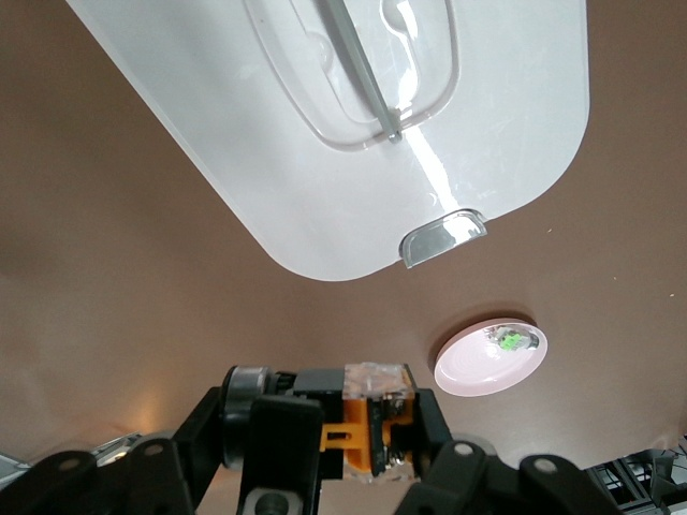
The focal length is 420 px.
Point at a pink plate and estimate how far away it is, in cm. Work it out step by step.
Position in the image: (478, 364)
Edges: (435, 378), (543, 335)
Size in pixels = sqrt((543 - 435)^2 + (378 - 335)^2) = 116 px
Real size ≈ 18.0 cm
Distance = focal length * real size / size in pixels = 420 * 18.0 / 116 = 65.2 cm
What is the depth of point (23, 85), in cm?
34.1
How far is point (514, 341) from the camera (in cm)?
62.8
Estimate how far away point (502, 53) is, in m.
0.23
